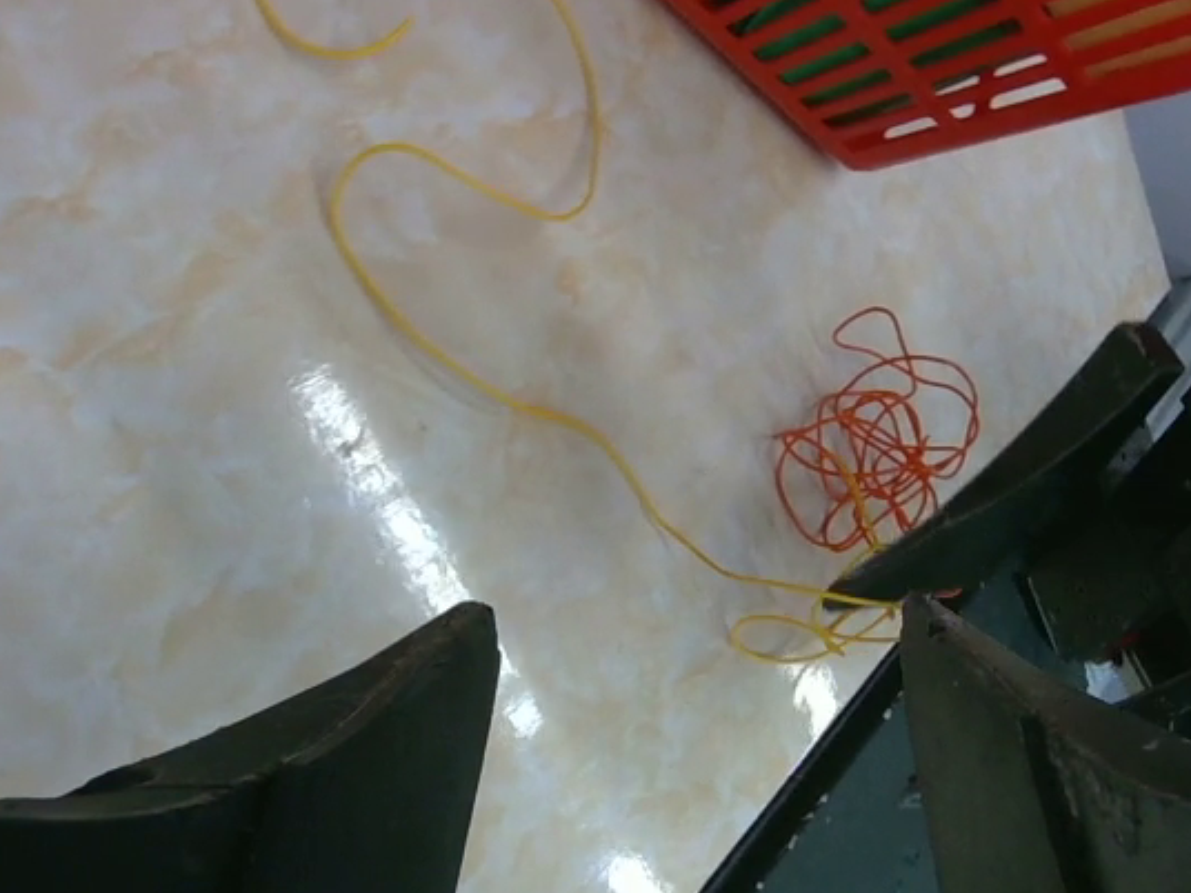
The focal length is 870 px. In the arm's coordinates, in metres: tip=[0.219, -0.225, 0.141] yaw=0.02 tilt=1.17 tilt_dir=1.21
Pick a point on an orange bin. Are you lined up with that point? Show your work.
Orange bin: at (892, 69)
Where the gripper would land, going straight down: (400, 630)
Error right in the picture ≈ 0.142 m
Error up in the picture ≈ 0.201 m
Picture right, in the arm's axes = (cos(yaw), sin(yaw)) = (cos(0.02), sin(0.02)) = (1.000, 0.020)
Picture up, in the arm's axes = (-sin(yaw), cos(yaw)) = (-0.020, 1.000)
Move = error right × picture right + error up × picture up = 0.142 × (1.000, 0.020) + 0.201 × (-0.020, 1.000) = (0.138, 0.204) m
Goal = tip + move = (0.219, -0.225) + (0.138, 0.204) = (0.357, -0.021) m
Length of the move = √(0.138² + 0.204²) = 0.246 m
Lined up (within 0.02 m)? 0.246 ≥ 0.02, so no
